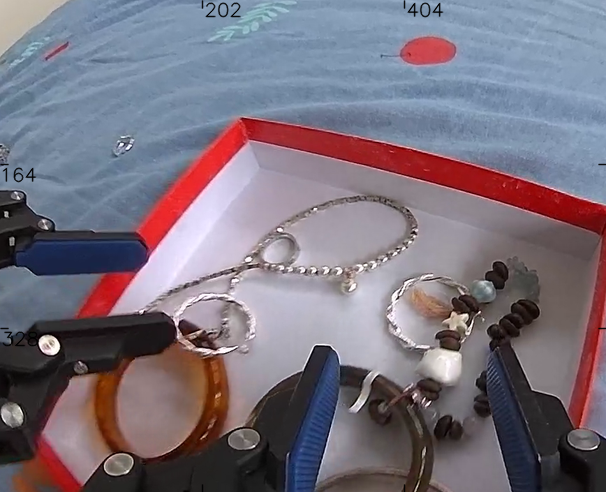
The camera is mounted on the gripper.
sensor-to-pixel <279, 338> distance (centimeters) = 19
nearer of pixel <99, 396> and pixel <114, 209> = pixel <99, 396>
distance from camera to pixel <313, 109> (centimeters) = 28
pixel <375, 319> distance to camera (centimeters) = 18
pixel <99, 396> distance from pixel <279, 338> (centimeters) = 10
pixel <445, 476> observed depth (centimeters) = 14
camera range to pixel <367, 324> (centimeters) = 18
